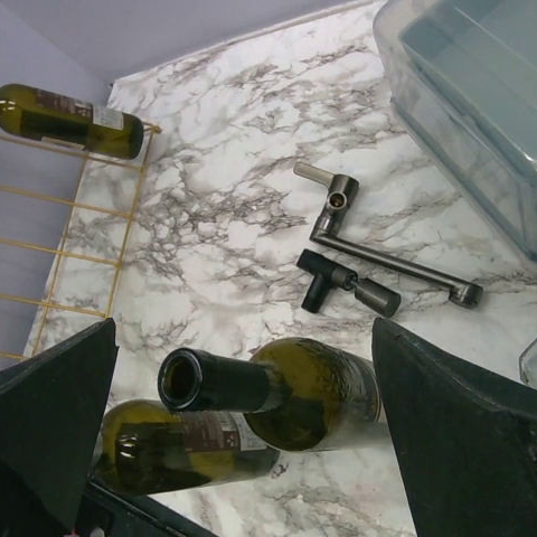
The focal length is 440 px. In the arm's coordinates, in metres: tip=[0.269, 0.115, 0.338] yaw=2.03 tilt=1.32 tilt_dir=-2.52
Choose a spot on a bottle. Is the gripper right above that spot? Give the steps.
Bottle: at (307, 396)
Where the gripper would land: (447, 408)
Offset right in the image ≈ -0.038 m
Offset up in the image ≈ -0.007 m (as if seen from straight overhead; perspective puts the point's pixel above the landing spot)
Image right, in the arm's axes = (cos(yaw), sin(yaw)) = (cos(2.03), sin(2.03)) = (-0.443, 0.896)
Image up, in the arm's axes = (-sin(yaw), cos(yaw)) = (-0.896, -0.443)
Move = offset right × image right + offset up × image up = -0.038 × (-0.443, 0.896) + (-0.007) × (-0.896, -0.443) = (0.023, -0.031) m
New position = tip + move = (0.269, 0.115) + (0.023, -0.031) = (0.292, 0.084) m
Length of the move = √(0.023² + (-0.031)²) = 0.039 m
Lined up (within 0.02 m)? 0.039 ≥ 0.02, so no
